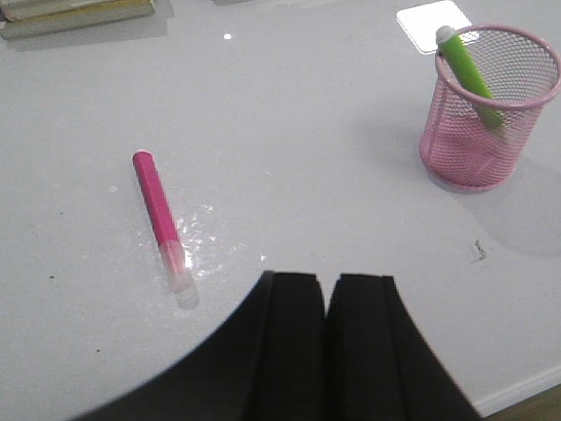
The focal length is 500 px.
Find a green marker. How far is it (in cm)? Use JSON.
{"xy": [458, 57], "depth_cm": 35.3}
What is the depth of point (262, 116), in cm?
45.6
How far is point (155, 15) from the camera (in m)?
0.54
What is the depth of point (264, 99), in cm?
46.9
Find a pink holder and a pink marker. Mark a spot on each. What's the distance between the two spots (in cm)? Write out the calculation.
Pink holder: at (474, 155), depth ≈ 37.7 cm
Pink marker: at (178, 276), depth ≈ 35.9 cm
Difference in the image plane ≈ 23.3 cm
Depth difference = 37.7 - 35.9 = 1.8 cm
Straight-line distance = sqrt(difference in the image plane^2 + depth difference^2) = sqrt(23.3^2 + 1.8^2) = 23.4 cm
